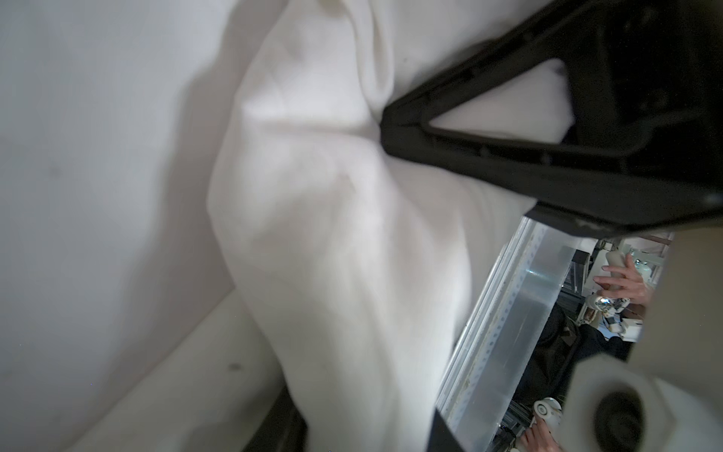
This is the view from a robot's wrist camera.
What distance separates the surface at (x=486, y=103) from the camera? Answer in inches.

About 3 inches.

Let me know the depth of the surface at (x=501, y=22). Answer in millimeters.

About 82 millimeters.

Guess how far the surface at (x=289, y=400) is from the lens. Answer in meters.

About 0.07 meters.

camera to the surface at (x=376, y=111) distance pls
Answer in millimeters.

About 85 millimeters.

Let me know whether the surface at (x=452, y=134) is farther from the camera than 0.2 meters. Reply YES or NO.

NO.

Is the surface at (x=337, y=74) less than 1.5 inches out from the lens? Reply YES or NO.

NO.

